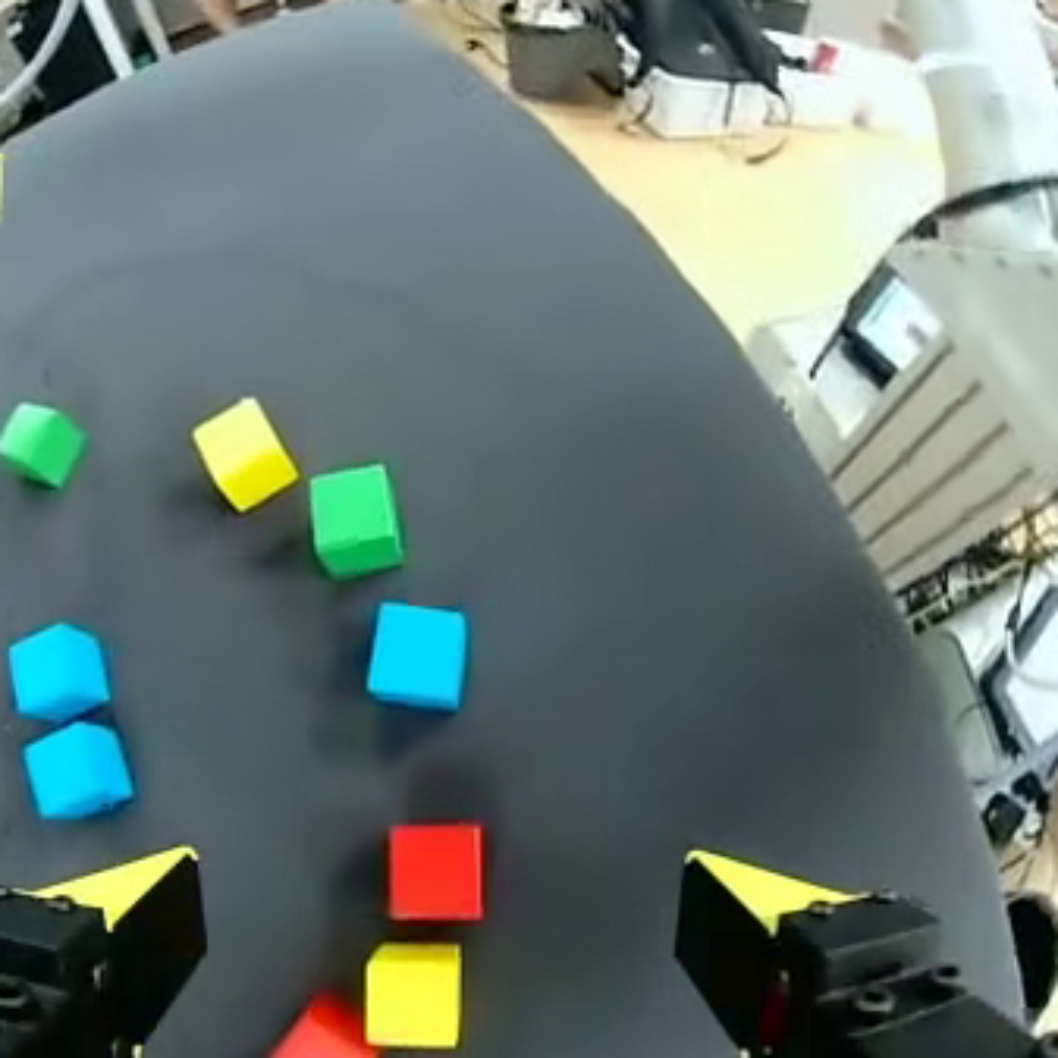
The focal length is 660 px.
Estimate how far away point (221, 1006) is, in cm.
22.1
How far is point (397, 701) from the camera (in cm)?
24.7
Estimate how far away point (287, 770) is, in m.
0.246
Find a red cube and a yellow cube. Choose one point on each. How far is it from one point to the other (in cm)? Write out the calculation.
Red cube: at (437, 874), depth ≈ 20.4 cm
Yellow cube: at (412, 993), depth ≈ 19.3 cm
Gap in the image plane ≈ 4.1 cm
Depth gap = 20.4 - 19.3 = 1.1 cm
Total distance = sqrt(gap in the image plane^2 + depth gap^2) = sqrt(4.1^2 + 1.1^2) = 4.2 cm
